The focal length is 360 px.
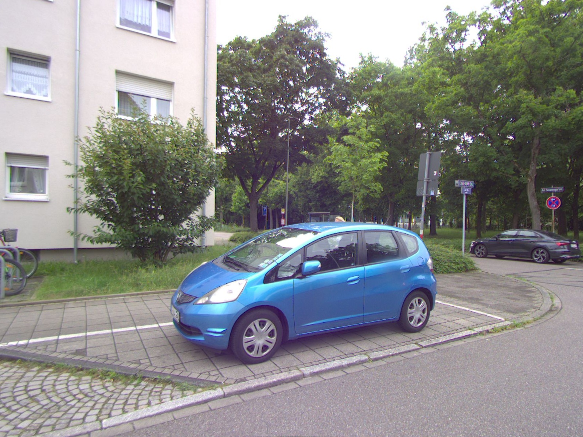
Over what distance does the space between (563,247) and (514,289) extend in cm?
798

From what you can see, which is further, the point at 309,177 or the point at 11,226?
the point at 309,177

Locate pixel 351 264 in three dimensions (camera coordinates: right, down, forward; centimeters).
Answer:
(80, 59, 471)

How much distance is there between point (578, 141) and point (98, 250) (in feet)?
77.3

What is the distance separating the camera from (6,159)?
10.1 m

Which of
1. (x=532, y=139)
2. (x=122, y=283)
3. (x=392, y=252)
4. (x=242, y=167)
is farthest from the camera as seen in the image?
(x=242, y=167)

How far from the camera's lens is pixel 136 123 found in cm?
831

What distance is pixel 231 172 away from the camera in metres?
26.2

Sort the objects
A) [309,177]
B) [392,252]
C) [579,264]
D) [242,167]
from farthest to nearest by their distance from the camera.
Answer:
1. [309,177]
2. [242,167]
3. [579,264]
4. [392,252]

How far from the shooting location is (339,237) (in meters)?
5.18

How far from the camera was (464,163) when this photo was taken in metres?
23.7

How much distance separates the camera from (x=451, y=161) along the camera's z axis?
26.2 m

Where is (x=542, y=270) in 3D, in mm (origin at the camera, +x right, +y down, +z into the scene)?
(8282, 1645, 11707)

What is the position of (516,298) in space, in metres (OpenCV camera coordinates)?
(4.75, 1.63, 7.50)

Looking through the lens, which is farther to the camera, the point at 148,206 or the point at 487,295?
the point at 148,206

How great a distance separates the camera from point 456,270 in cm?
1144

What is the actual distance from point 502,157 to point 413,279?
1763 cm

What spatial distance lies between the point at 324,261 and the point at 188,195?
15.0ft

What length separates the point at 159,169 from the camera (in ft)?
27.1

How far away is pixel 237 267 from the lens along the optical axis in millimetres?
4327

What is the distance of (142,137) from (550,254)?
15646 millimetres

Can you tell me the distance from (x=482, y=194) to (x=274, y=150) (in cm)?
1577
